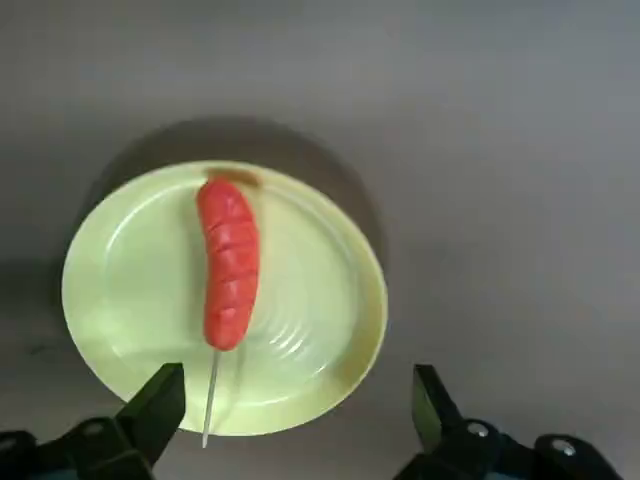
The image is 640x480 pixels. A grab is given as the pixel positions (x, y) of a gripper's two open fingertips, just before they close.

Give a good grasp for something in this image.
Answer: [[189, 293], [269, 316]]

